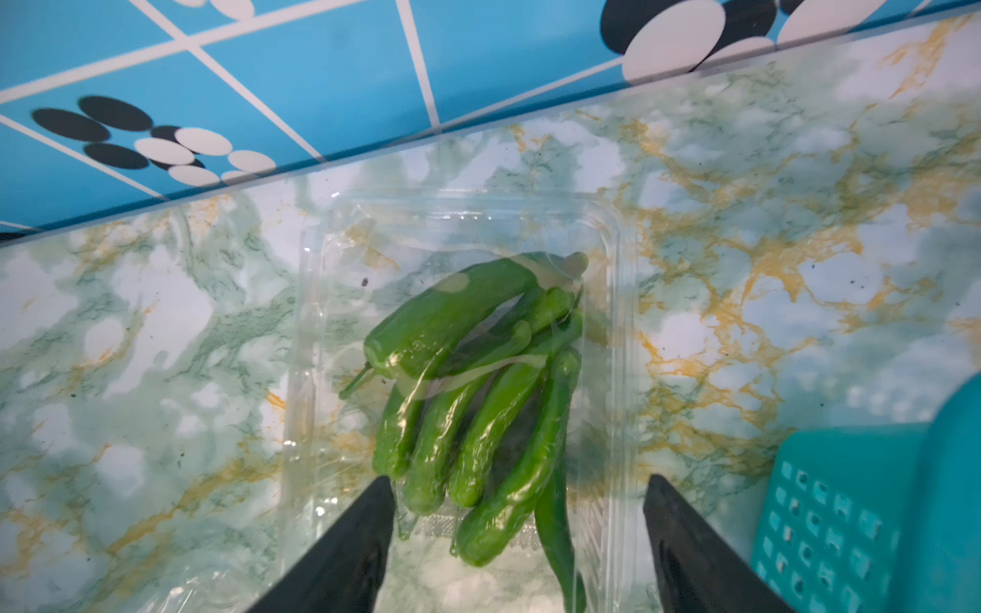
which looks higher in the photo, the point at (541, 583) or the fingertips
The fingertips
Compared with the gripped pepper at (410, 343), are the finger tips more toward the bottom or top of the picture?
Bottom
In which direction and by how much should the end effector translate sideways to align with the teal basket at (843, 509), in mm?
107 mm right
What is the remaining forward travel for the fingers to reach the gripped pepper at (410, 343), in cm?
Around 6 cm
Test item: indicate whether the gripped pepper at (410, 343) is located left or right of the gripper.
Left
